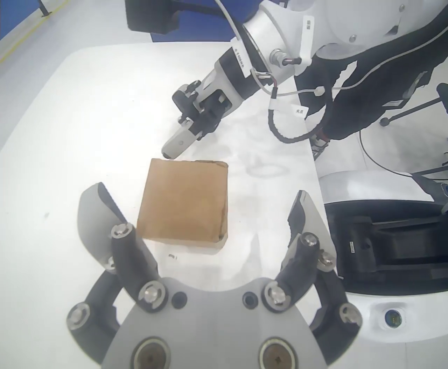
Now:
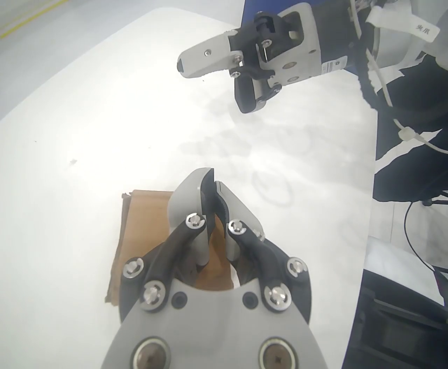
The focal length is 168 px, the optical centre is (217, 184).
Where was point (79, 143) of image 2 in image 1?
[44, 198]
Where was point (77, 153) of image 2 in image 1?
[46, 207]
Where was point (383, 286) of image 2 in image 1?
[371, 208]
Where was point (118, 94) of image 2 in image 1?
[62, 142]
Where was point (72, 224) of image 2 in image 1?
[67, 267]
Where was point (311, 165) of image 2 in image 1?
[249, 131]
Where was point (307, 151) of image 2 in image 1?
[242, 122]
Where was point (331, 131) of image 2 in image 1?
[256, 97]
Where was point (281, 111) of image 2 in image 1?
hidden
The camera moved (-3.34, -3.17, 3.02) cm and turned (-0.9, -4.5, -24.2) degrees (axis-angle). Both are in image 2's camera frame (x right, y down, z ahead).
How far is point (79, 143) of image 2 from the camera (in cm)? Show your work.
Same point in image 1: (44, 198)
Lens distortion: too large to triangulate
Depth ≈ 24.5 cm
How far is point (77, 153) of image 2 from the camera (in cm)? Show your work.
Same point in image 1: (46, 207)
Lens distortion: too large to triangulate
Depth ≈ 23.8 cm
